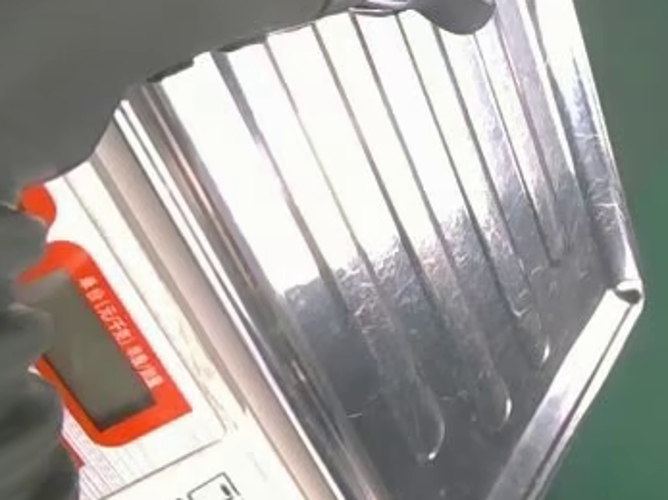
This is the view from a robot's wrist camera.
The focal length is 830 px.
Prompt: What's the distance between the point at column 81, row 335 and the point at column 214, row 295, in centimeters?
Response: 3.6 cm

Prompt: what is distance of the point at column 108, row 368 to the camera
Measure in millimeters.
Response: 245 mm

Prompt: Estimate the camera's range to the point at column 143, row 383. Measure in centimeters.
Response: 25.0 cm

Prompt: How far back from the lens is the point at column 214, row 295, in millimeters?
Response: 249 mm

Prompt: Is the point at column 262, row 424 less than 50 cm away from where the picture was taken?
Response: yep

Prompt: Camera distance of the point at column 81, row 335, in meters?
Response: 0.239 m

